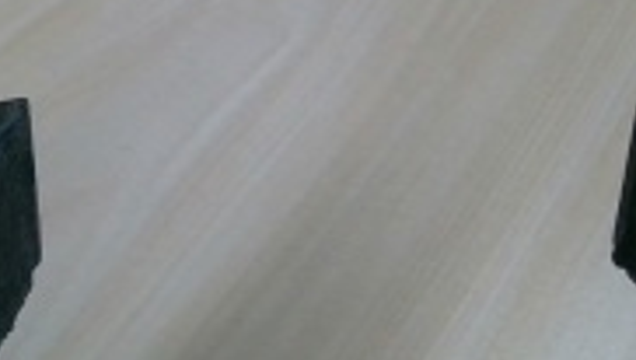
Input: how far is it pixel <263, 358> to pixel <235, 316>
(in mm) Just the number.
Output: 12
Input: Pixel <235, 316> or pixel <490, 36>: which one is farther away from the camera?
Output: pixel <490, 36>
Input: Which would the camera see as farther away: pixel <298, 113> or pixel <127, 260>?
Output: pixel <298, 113>
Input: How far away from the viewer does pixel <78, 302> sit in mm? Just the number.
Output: 181
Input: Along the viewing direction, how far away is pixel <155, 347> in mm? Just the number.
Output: 180
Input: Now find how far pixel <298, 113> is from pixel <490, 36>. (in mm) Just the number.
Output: 72
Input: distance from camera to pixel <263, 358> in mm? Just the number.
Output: 184
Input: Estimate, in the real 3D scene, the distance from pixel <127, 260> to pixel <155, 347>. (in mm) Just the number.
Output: 23
